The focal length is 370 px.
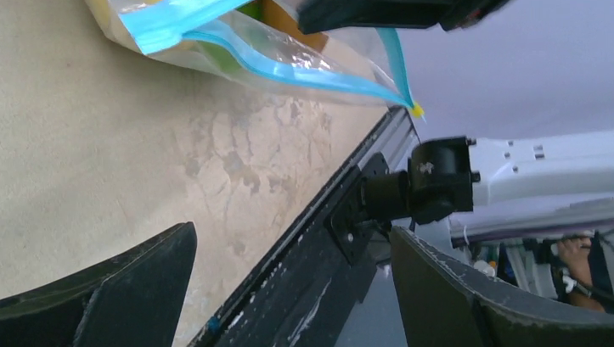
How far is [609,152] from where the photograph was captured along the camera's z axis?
0.350m

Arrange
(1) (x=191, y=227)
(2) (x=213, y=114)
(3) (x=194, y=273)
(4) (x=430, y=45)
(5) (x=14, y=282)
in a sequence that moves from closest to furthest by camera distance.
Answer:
(1) (x=191, y=227) < (5) (x=14, y=282) < (3) (x=194, y=273) < (2) (x=213, y=114) < (4) (x=430, y=45)

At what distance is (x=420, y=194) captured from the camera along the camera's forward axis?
41.3 cm

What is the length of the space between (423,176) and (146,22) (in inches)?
13.56

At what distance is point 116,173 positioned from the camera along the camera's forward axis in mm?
251

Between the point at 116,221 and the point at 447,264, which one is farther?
the point at 116,221

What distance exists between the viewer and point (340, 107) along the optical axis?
1.733ft

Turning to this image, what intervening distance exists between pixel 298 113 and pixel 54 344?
0.390 meters

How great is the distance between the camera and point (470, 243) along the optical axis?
762mm

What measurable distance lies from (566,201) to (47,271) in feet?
2.469

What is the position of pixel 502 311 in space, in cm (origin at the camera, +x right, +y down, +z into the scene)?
(3.6, 2.5, 6.6)

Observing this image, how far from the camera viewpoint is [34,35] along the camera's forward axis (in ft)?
0.750

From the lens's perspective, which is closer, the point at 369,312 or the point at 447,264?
the point at 447,264

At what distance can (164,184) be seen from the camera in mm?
278

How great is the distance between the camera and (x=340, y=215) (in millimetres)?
441

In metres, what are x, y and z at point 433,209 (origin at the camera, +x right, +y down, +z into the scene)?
(0.142, 0.040, 0.410)

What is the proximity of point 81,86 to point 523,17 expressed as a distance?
0.618 meters

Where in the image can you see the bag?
(224, 26)
